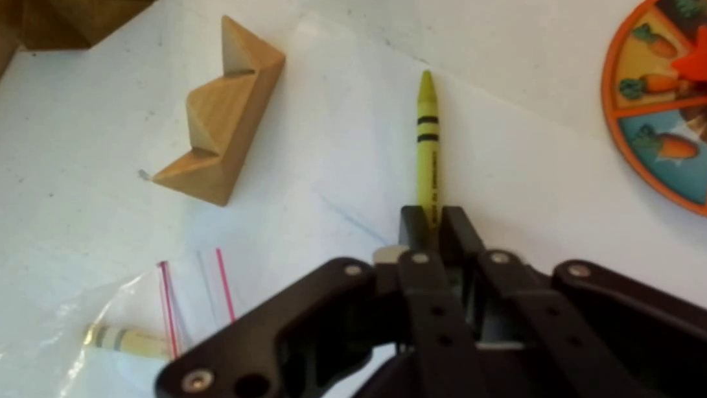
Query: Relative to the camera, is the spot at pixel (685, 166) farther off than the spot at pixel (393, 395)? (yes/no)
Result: yes
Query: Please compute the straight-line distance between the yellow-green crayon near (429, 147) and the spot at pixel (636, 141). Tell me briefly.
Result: Just about 7.7 centimeters.
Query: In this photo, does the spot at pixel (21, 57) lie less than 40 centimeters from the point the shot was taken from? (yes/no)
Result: yes
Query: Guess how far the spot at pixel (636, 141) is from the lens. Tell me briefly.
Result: Around 17.7 centimeters.
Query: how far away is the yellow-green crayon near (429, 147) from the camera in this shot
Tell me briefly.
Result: About 17.2 centimeters from the camera.
